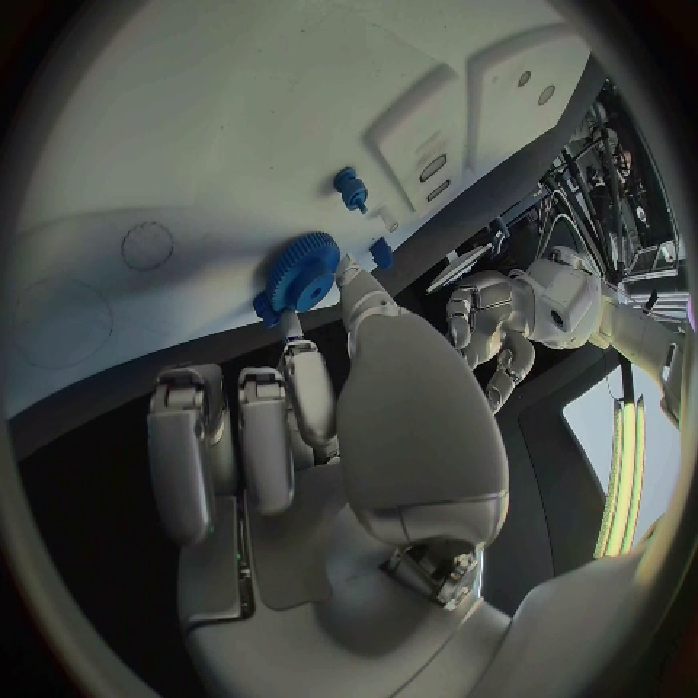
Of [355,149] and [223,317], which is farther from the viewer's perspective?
[223,317]

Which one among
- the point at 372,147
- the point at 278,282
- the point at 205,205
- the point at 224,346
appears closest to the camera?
the point at 205,205

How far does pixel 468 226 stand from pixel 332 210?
1.300 ft

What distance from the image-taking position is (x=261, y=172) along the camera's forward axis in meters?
0.064

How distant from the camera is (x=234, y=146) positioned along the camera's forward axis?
0.158 feet

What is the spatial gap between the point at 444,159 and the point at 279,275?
132 mm

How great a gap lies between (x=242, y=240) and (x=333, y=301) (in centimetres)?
21.2

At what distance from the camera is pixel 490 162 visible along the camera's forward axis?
0.131 m

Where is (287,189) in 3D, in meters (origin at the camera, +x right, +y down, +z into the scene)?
(-0.028, -0.061, 0.081)

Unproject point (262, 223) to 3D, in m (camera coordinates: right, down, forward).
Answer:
(-0.043, -0.053, 0.089)

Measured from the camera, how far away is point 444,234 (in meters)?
0.309

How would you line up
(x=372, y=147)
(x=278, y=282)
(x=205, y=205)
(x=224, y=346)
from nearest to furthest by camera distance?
1. (x=205, y=205)
2. (x=372, y=147)
3. (x=278, y=282)
4. (x=224, y=346)

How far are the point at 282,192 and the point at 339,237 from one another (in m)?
0.073

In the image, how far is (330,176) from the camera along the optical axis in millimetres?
88

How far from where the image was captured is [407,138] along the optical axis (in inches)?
2.99

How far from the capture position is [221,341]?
0.594ft

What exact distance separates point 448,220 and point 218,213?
0.302 m

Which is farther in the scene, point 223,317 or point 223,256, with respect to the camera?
point 223,317

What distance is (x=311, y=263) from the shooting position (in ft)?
0.419

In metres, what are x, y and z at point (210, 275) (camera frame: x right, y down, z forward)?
(-0.077, -0.034, 0.094)

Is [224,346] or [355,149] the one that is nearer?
[355,149]

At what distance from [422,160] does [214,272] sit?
137mm

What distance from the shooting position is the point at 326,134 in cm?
6.5
